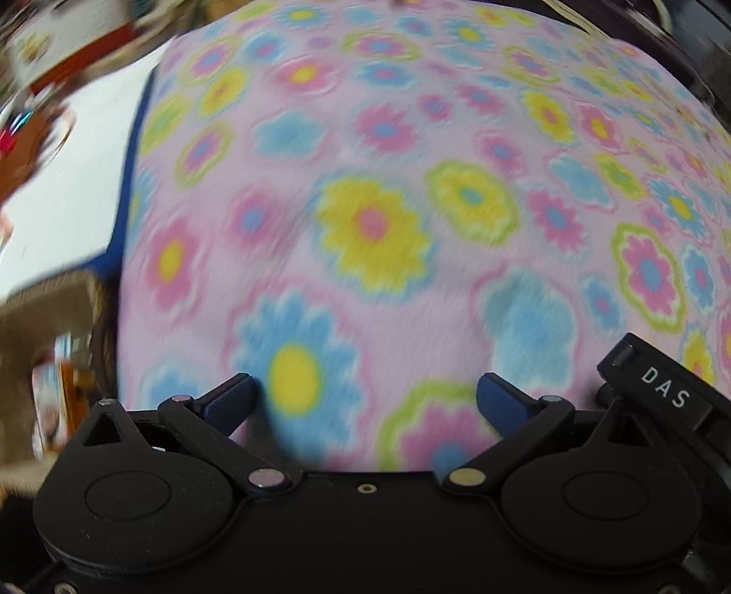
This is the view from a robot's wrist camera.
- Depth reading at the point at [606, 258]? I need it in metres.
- 0.173 metres
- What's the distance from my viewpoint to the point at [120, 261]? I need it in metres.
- 0.253 metres
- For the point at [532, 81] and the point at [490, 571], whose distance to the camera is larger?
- the point at [532, 81]
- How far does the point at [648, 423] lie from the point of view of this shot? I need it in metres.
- 0.067 metres
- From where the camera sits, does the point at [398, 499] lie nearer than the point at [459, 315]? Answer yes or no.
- yes
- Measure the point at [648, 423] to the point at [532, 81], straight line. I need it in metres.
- 0.329 metres
